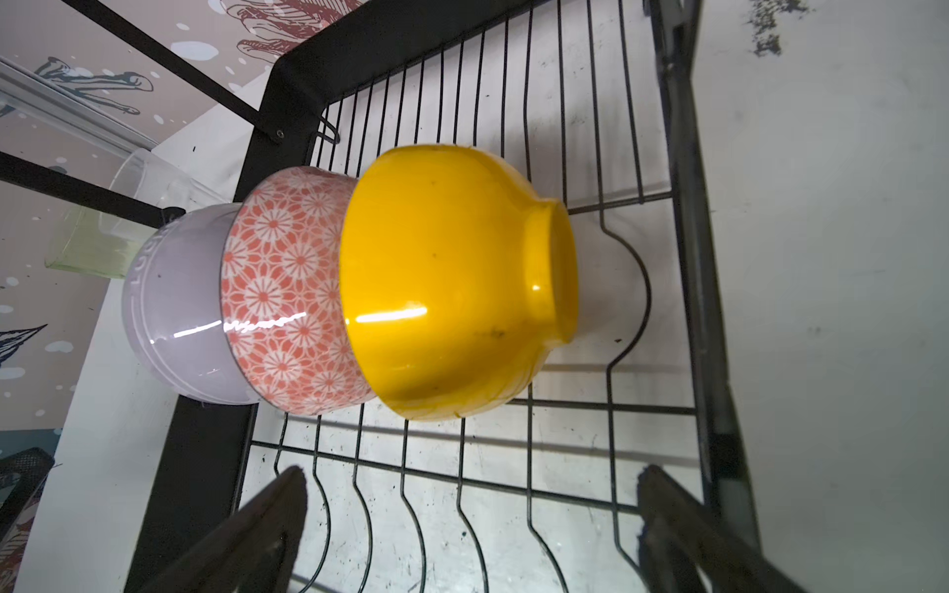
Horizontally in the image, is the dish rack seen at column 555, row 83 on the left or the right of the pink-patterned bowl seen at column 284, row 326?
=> right
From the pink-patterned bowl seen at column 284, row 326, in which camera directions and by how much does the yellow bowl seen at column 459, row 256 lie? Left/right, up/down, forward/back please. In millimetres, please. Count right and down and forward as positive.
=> (66, -22, -23)
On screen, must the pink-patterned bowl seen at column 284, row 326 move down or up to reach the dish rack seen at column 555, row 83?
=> up
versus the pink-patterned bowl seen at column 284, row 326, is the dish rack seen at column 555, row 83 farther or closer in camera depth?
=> farther
